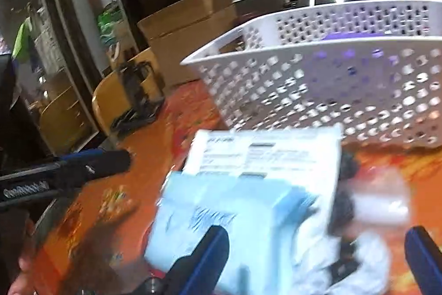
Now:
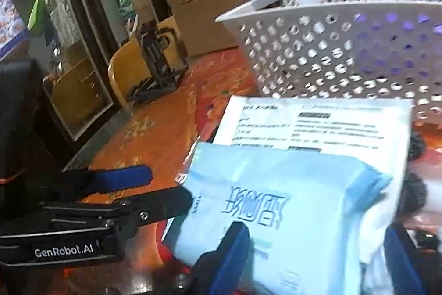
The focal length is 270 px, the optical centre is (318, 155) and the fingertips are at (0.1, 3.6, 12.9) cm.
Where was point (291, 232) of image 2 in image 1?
[237, 241]
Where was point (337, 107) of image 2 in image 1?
[281, 137]
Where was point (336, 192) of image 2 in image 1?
[267, 209]
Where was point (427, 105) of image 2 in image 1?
[364, 128]
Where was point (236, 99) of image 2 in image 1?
[201, 133]
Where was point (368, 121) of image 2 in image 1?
[305, 148]
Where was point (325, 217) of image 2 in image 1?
[259, 230]
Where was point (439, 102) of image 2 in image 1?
[375, 124]
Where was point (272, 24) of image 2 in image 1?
[227, 66]
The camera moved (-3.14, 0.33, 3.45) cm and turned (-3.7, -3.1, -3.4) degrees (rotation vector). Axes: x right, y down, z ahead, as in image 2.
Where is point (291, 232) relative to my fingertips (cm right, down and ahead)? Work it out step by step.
Match in image 1: (237, 241)
Lens distortion: too large to triangulate
Depth by eye ≈ 12.4 cm
Right of the camera = (x - centre x) · depth / focal length = (291 - 318) · 12.4 / 270 = -1.2 cm
Down from the camera = (y - centre y) · depth / focal length = (232 - 155) · 12.4 / 270 = 3.5 cm
From the fingertips = (right, down, depth) - fingertips = (-1.2, 3.5, 12.4) - (0.1, 3.6, 12.9) = (-1.3, -0.1, -0.5) cm
Between the fingers? yes
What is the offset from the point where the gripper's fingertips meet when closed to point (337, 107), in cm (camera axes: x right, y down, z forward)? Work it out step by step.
Match in image 1: (281, 137)
Lens distortion: small
Corrected for the turn = (281, 137) rotated by (3.7, 3.1, 3.4) degrees = (297, 118)
Disparity in x = 297 - 337 = -40 px
Pixels from centre = 297 - 318 = -21 px
Depth = (focal length · move right - pixels from centre · move ahead) / disparity = (270 · (-3.14) - (-21) · 3.45) / (-40) = (-847.8 - (-72.45)) / (-40) = -775.35 / (-40) = 19.4 cm
Right of the camera = (x - centre x) · depth / focal length = (337 - 318) · 19.4 / 270 = 1.4 cm
Down from the camera = (y - centre y) · depth / focal length = (107 - 155) · 19.4 / 270 = -3.4 cm
From the fingertips = (right, down, depth) - fingertips = (1.4, -3.4, 19.4) - (0.1, 3.6, 12.9) = (1.3, -7.0, 6.5) cm
Between the fingers? no
